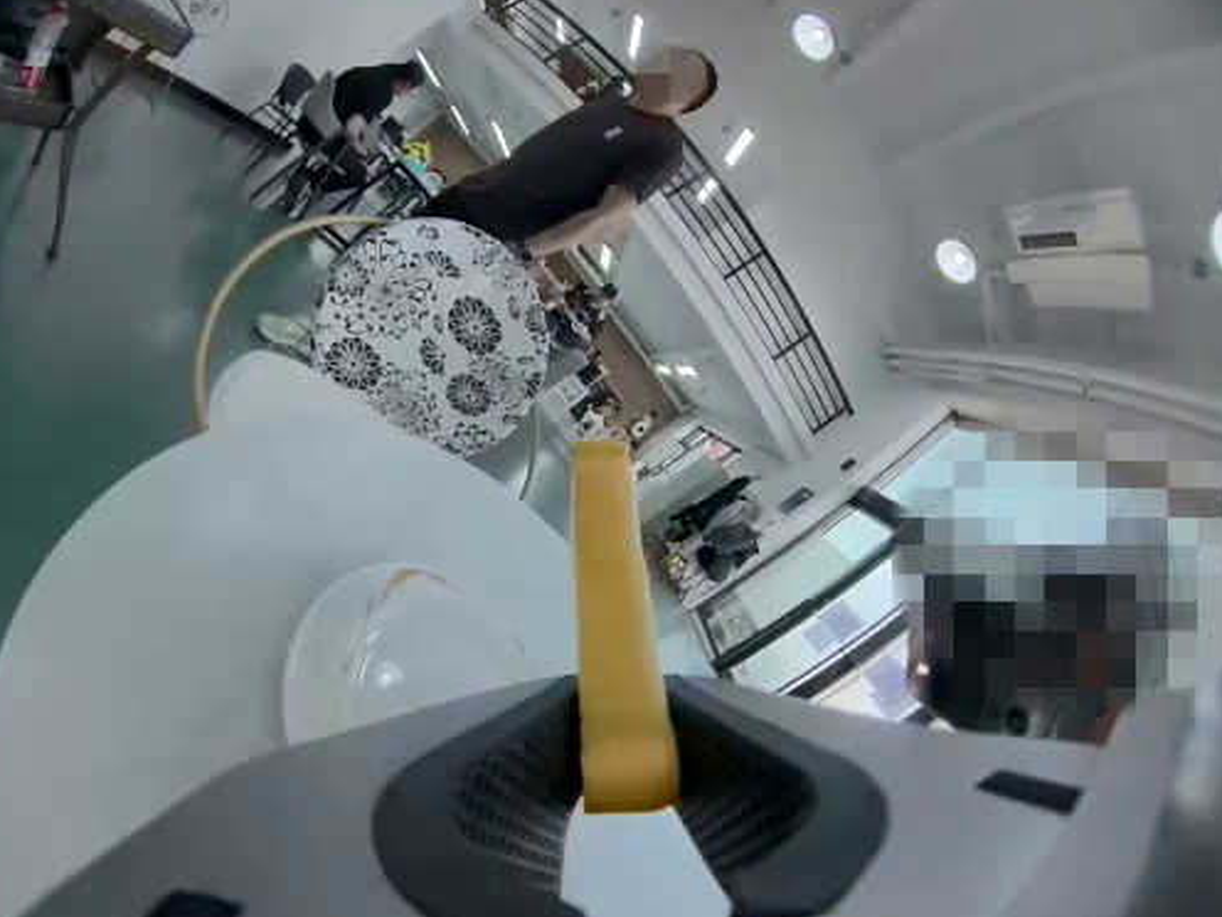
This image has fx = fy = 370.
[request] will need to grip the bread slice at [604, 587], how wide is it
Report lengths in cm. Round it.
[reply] I'd estimate 2 cm.
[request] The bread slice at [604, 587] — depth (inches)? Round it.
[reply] 4 in or so.
